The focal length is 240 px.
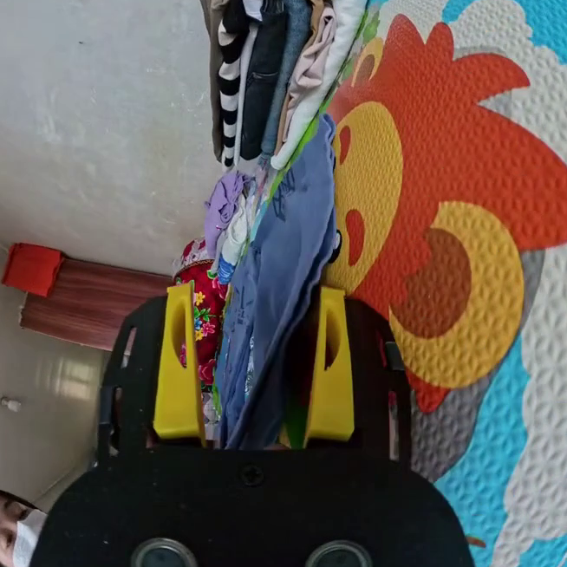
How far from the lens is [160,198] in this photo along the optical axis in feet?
3.705

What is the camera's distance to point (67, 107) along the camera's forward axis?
542mm

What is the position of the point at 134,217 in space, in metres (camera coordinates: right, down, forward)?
(-0.881, -0.405, 1.254)

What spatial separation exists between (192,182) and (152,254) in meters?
0.912

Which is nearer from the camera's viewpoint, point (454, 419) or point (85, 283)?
point (454, 419)

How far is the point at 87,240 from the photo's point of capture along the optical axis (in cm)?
146.2

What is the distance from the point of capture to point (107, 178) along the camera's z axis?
94.1 cm

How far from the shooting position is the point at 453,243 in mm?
104

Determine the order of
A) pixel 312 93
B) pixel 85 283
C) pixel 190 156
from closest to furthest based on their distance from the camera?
1. pixel 312 93
2. pixel 190 156
3. pixel 85 283

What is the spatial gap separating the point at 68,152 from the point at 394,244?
1.320m

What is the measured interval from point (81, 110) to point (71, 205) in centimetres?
75.6

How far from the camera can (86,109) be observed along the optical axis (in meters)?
0.582

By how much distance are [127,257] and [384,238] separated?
6.836ft

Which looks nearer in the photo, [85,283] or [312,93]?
[312,93]

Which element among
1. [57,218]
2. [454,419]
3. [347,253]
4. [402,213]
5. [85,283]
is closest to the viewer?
[454,419]

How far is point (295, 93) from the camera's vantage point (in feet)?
1.107

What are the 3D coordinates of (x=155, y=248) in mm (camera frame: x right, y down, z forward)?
(-928, -262, 1609)

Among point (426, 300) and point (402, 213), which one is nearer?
point (426, 300)

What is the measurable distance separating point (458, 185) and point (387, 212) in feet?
0.194

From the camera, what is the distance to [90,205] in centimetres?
110.0

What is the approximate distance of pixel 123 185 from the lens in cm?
101.0

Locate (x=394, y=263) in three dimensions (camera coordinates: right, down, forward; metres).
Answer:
(0.070, -0.013, 0.146)

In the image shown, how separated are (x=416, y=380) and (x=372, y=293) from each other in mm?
67
